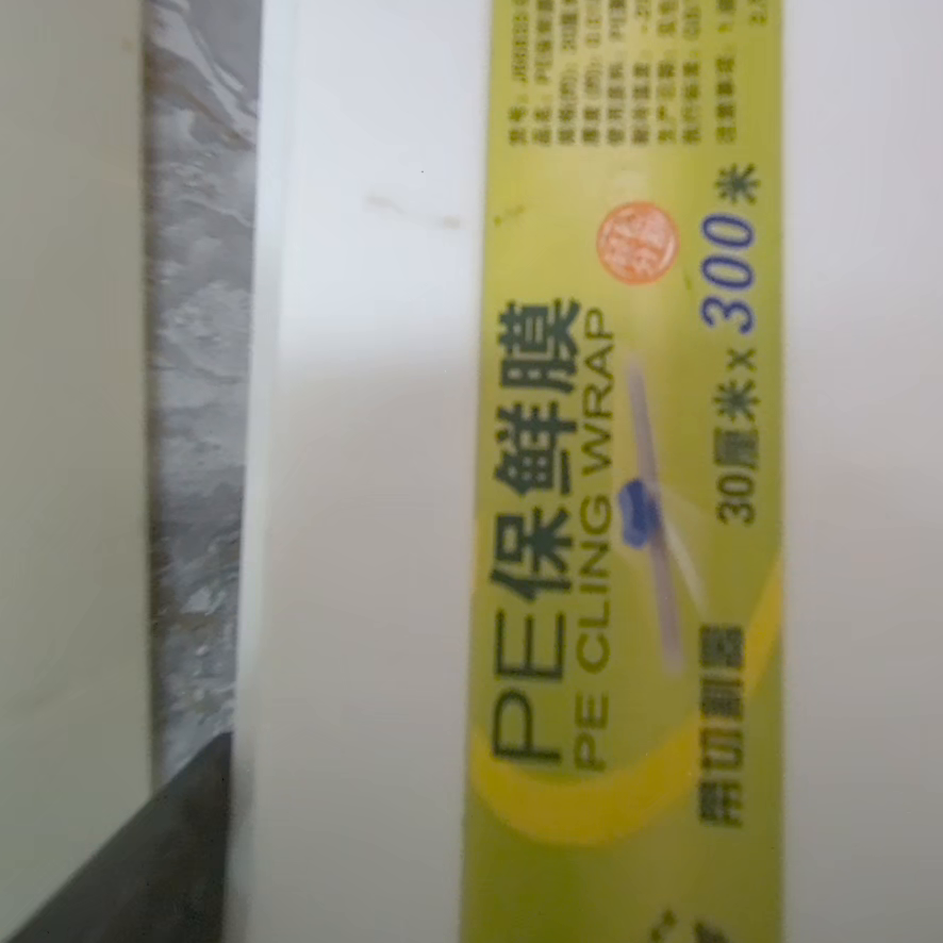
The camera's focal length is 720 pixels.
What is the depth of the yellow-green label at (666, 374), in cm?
7.2
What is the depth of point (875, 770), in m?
0.066
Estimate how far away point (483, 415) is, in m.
0.071
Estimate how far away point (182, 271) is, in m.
0.145
